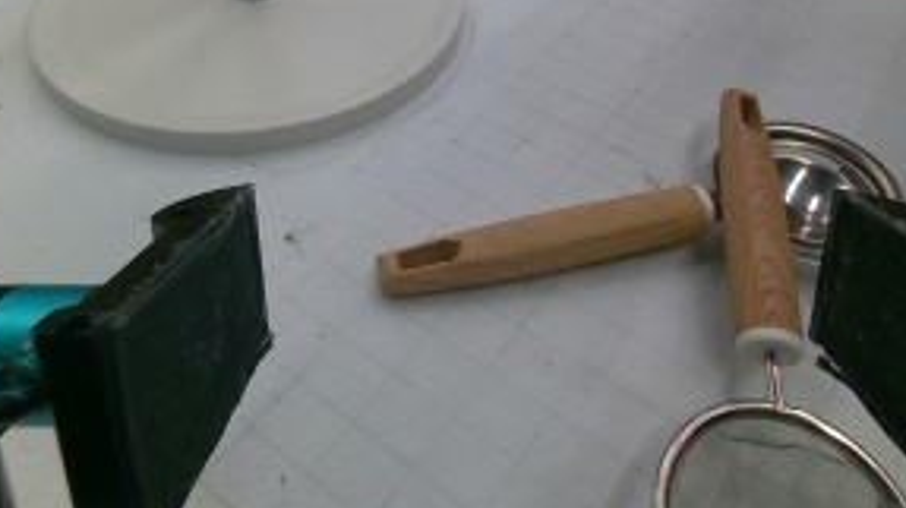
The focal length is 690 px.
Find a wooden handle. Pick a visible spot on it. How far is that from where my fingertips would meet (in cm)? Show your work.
Where the fingertips would meet: at (529, 233), depth ≈ 11.4 cm
Wooden handle: at (557, 241), depth ≈ 23.9 cm
Forward = object depth − fingertip depth = 23.9 − 11.4 = 12.5 cm
Right of the fingertips ≈ 2.0 cm
Down from the fingertips ≈ 1.1 cm
Total distance = √(forward² + right² + down²) = √(12.5² + 2.0² + 1.1²) = 12.7 cm
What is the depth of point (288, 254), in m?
0.249
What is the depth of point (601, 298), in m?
0.243
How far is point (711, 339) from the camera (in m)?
0.234
